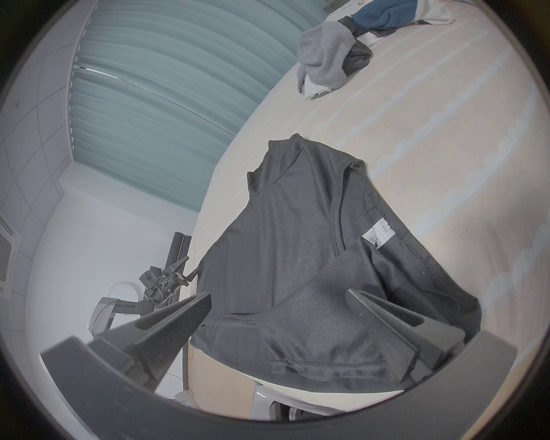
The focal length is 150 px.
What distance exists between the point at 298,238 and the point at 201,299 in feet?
0.45

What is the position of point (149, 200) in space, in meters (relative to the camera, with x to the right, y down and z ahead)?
(-2.051, -0.328, 1.975)

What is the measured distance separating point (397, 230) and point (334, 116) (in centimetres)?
22.5

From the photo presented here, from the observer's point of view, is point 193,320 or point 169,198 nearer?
point 193,320

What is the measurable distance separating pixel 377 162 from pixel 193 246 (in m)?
0.96

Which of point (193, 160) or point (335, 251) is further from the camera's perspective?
point (193, 160)

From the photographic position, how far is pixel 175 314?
0.183 ft

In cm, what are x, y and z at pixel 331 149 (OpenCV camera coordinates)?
(8.1, -10.0, 19.3)

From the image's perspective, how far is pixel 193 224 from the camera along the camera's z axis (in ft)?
7.94

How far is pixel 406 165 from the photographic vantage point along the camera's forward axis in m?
0.11

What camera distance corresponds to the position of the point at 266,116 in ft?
2.11

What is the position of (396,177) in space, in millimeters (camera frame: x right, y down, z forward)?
(121, -42, 119)

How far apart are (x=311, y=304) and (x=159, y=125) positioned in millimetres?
2015

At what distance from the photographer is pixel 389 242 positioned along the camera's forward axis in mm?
107

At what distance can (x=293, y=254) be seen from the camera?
18.7cm

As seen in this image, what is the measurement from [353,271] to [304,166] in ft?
0.58

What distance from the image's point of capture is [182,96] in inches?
39.75

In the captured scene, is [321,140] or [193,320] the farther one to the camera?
[321,140]

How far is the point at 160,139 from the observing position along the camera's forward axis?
132.9 cm

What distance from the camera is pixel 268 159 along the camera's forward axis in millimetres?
357

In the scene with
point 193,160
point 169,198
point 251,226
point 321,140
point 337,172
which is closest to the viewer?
point 337,172

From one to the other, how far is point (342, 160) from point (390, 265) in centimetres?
13.4

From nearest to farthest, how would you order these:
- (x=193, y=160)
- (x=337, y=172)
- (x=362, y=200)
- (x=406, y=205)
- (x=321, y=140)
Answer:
(x=406, y=205) → (x=362, y=200) → (x=337, y=172) → (x=321, y=140) → (x=193, y=160)
